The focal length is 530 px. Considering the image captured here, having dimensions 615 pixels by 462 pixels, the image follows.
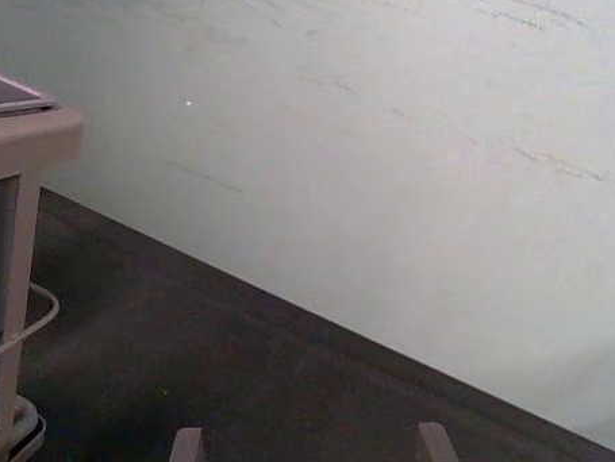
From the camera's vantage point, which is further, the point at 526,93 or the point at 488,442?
the point at 526,93

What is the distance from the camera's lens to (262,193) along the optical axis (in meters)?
0.740

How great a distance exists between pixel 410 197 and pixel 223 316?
14.77 inches

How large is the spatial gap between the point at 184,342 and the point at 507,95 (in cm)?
47.4

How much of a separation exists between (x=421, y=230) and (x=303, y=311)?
0.321 meters

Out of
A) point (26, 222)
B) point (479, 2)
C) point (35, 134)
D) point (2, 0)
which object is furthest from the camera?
point (2, 0)

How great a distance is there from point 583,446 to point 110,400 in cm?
32.9

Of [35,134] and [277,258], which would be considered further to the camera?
[277,258]

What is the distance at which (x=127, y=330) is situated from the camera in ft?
1.116

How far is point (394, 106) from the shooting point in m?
0.660

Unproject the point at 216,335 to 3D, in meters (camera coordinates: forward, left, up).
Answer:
(0.364, 0.063, -0.073)

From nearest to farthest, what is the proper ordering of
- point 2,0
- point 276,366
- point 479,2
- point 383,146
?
point 276,366 < point 479,2 < point 383,146 < point 2,0

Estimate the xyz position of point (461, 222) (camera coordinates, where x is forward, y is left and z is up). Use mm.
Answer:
(684, -193, 11)

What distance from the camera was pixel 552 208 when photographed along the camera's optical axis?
0.652 m

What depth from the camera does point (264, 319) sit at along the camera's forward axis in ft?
1.308

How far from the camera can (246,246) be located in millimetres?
773

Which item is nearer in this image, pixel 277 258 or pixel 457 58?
pixel 457 58

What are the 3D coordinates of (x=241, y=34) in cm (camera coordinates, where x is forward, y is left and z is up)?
(67.7, 8.4, 24.9)

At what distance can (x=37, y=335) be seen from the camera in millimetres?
312

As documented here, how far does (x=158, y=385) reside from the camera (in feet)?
1.009

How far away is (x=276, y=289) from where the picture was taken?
0.782 meters

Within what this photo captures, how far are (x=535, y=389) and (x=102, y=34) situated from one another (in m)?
0.765

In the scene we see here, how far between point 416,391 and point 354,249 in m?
0.365
